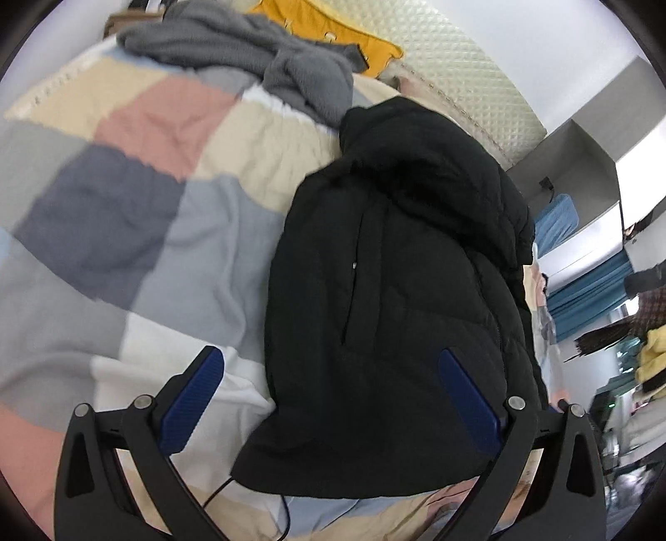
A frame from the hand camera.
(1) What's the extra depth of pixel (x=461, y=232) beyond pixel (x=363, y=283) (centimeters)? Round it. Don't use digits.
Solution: Thirteen centimetres
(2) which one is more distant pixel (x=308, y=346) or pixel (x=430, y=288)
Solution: Pixel (x=430, y=288)
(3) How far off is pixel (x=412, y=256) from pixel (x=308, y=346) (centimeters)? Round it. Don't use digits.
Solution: Seventeen centimetres
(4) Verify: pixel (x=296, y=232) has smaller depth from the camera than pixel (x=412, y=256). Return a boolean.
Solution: True
